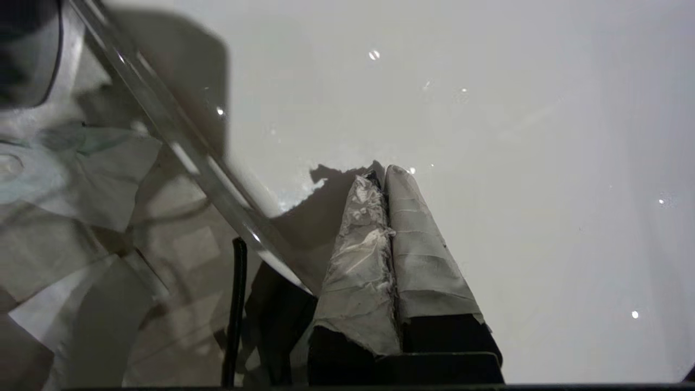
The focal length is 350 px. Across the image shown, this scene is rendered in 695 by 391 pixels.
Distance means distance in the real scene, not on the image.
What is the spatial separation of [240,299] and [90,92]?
43.9 centimetres

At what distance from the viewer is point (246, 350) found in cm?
75.9

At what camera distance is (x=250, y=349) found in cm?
76.0

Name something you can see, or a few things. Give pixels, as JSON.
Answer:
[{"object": "glossy white lid", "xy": [488, 136]}]

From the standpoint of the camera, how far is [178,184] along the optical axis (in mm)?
609

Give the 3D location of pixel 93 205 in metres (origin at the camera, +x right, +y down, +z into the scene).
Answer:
(-0.395, 0.008, 0.545)

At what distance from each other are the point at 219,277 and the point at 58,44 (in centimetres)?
44.3

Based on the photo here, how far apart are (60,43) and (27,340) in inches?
17.15

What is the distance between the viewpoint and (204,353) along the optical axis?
71.0cm

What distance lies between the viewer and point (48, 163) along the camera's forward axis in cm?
49.5

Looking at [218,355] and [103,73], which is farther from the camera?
[218,355]

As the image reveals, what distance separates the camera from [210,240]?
65.7 centimetres

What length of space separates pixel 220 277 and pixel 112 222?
21.0cm

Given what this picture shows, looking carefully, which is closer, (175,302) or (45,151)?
(45,151)

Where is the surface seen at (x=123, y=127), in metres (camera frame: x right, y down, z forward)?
(-0.352, -0.113, 0.550)

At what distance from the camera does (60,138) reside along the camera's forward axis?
0.504 metres

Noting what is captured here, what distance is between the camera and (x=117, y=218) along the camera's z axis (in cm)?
57.2
